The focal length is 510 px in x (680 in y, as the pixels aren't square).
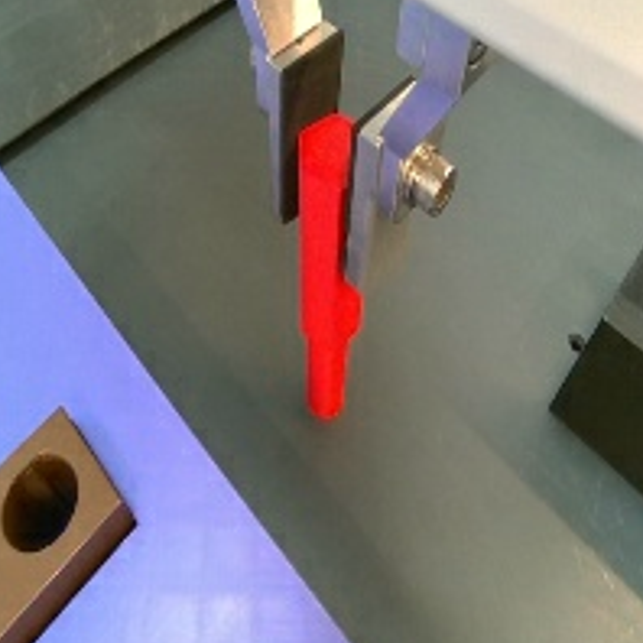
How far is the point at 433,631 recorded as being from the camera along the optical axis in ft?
0.570

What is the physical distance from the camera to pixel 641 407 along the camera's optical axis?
0.179 meters

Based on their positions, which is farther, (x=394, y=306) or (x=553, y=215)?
(x=553, y=215)

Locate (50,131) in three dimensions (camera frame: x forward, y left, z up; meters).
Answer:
(0.285, 0.156, 0.082)

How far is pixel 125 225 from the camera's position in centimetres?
25.4

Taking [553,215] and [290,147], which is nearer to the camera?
[290,147]

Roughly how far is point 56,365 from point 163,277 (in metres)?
0.089

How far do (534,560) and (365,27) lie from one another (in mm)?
262

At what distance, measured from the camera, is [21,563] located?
11.9 cm

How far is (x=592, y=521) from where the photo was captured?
0.192 metres

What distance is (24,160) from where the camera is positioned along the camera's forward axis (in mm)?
274

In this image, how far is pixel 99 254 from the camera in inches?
9.64

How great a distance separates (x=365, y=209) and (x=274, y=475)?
0.102m

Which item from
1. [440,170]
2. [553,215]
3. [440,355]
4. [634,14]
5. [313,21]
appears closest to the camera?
[634,14]

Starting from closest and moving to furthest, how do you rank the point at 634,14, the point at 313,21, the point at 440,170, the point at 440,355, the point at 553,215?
1. the point at 634,14
2. the point at 440,170
3. the point at 313,21
4. the point at 440,355
5. the point at 553,215

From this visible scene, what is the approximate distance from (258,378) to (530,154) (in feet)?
0.588

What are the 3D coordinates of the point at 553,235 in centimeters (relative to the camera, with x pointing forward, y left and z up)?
(25.6, -11.5, 3.2)

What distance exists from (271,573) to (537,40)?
10.7 centimetres

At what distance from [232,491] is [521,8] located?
4.34 inches

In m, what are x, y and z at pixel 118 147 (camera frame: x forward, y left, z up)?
(0.280, 0.113, 0.073)

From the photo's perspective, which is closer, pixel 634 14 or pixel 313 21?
pixel 634 14

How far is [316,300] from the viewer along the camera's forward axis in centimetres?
16.2

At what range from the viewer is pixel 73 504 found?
0.488 ft
